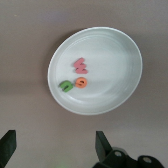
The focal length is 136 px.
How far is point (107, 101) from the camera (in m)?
0.34
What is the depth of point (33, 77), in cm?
30.3
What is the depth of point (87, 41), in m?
0.27
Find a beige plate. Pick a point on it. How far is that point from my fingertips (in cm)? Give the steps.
Where the fingertips would meet: pixel (57, 133), depth: about 16.4 cm
Beige plate: pixel (124, 94), depth: about 31.9 cm
Ahead = object depth - fingertip depth = 31.9 - 16.4 = 15.5 cm
Right of the fingertips: about 15.0 cm
Down from the fingertips: about -3.5 cm
Total distance = sqrt(ahead^2 + right^2 + down^2) = sqrt(15.5^2 + 15.0^2 + (-3.5)^2) = 21.9 cm
